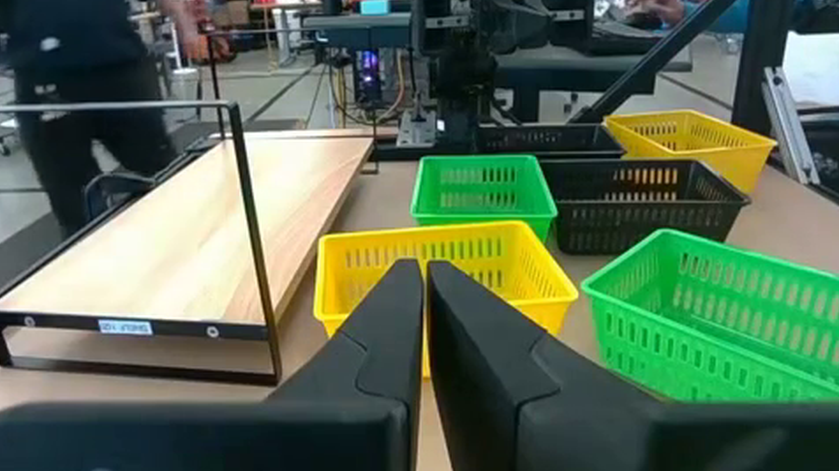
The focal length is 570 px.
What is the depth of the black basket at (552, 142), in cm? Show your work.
Physical span ≈ 17.3 cm
Opposite edges: (478, 142), (619, 142)
Span in the image = 619 − 478 = 141 px
Depth = focal length × physical span ÷ span in the image = 570 × 17.3 ÷ 141 = 69.9 cm
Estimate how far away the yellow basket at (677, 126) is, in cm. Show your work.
Physical span ≈ 20.4 cm
Opposite edges: (607, 118), (764, 165)
Span in the image = √((764 − 607)² + (165 − 118)²) = 164 px
Depth = focal length × physical span ÷ span in the image = 570 × 20.4 ÷ 164 = 70.9 cm
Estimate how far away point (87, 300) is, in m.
0.41
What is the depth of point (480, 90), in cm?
73.2
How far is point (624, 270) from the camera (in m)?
0.42
